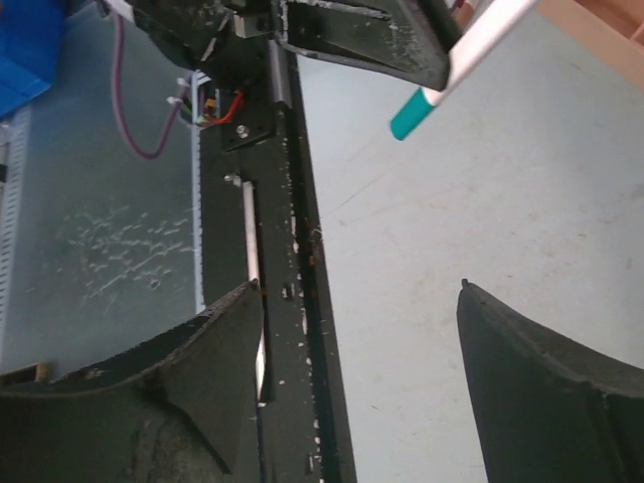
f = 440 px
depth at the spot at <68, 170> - 0.658 m
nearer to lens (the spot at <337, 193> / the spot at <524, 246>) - The spot at <524, 246>
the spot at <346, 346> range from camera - 0.387 m
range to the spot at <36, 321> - 0.602 m
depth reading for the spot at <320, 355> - 0.397 m
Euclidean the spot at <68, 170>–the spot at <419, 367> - 0.577 m
